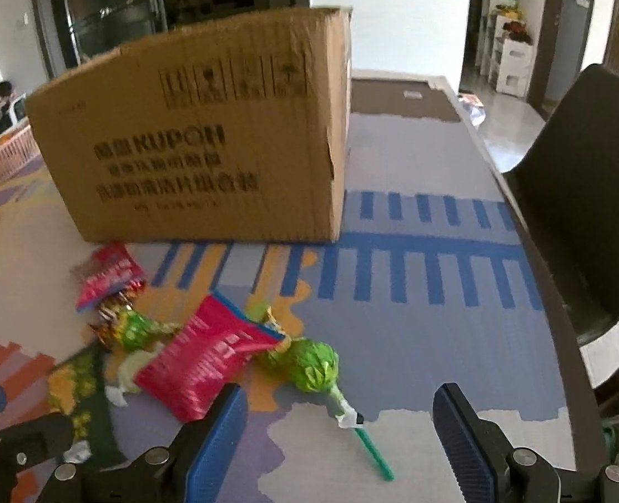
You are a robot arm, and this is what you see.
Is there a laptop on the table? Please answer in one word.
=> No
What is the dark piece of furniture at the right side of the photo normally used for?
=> It is a chair, which is normally used for sitting.
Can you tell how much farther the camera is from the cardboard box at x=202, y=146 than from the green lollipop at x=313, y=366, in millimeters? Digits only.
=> 40
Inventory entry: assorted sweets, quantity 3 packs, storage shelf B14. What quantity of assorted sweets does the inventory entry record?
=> The inventory entry records a quantity of 3 packs.
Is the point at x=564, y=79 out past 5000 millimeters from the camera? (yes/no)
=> No.
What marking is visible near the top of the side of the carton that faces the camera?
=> A row of square handling symbols is printed there in dark ink.
